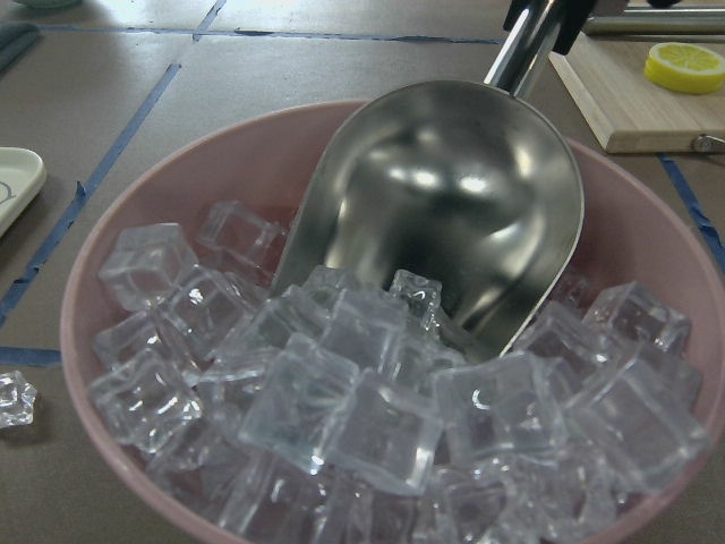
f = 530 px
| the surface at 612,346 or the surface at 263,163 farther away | surface at 263,163 |
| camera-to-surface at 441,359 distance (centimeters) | 15.5 |
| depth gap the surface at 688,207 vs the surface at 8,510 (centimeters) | 13.3 |
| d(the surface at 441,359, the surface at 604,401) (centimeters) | 4.5 |
